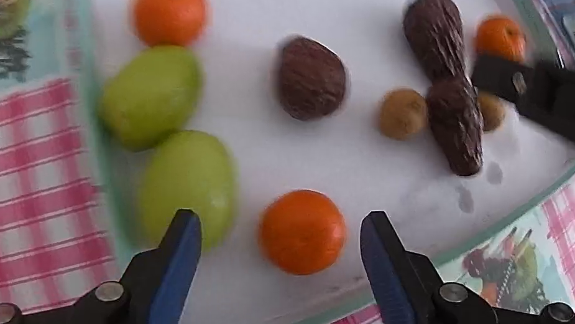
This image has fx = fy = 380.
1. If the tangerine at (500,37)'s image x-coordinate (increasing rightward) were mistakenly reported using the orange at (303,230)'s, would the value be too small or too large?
too small
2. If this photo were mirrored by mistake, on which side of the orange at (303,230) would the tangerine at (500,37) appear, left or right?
left
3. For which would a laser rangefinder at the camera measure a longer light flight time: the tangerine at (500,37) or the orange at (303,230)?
the tangerine
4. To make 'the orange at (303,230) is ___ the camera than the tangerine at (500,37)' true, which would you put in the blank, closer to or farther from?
closer to
